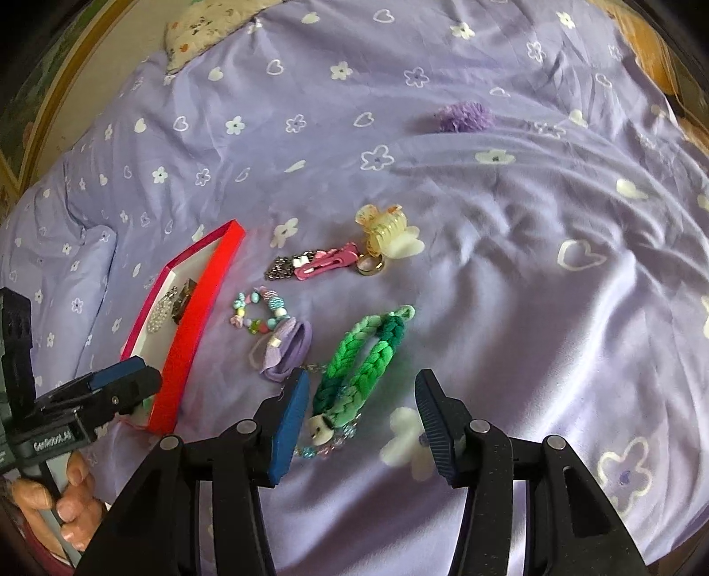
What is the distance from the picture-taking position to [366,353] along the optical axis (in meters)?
0.156

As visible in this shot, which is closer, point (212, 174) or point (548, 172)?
point (548, 172)

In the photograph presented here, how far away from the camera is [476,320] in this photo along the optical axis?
14.8 centimetres

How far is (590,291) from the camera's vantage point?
11.2 cm

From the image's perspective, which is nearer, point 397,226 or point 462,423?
point 462,423

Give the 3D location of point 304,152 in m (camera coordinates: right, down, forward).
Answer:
(-0.093, -0.249, 0.395)

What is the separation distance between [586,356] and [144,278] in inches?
27.13

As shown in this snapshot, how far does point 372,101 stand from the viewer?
387 mm

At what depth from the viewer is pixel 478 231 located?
191mm

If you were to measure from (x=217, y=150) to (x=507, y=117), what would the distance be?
0.553 meters

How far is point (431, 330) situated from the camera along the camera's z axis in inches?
6.20

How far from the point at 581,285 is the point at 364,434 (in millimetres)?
150

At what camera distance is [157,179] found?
1.577 feet

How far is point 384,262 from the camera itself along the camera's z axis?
21.3cm

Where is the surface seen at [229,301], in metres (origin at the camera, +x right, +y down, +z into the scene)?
(-0.140, -0.002, 0.268)

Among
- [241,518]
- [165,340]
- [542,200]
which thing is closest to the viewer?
[241,518]

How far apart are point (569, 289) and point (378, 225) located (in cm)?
14.5
